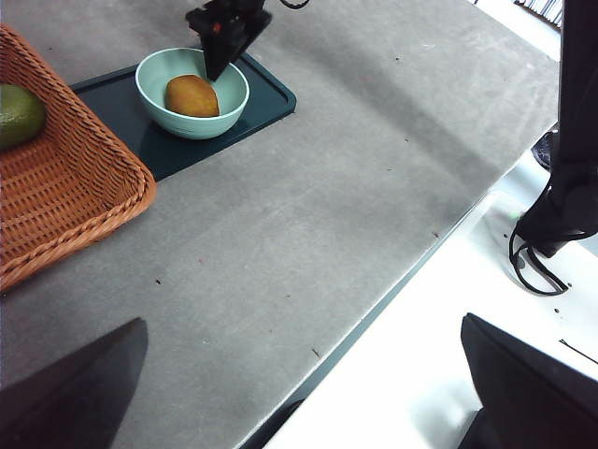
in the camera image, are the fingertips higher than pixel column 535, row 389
Yes.
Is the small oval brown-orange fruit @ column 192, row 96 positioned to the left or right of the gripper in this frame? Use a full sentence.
Relative to my fingers, the small oval brown-orange fruit @ column 192, row 96 is on my left.
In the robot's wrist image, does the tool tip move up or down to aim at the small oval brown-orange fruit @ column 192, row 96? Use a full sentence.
For the jaws to point directly at the small oval brown-orange fruit @ column 192, row 96, the camera frame direction is up.
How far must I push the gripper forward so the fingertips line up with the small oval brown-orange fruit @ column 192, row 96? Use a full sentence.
The small oval brown-orange fruit @ column 192, row 96 lies ahead of the gripper tips, along the gripper axis, by 0.385 m.
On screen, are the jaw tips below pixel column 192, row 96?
Yes.
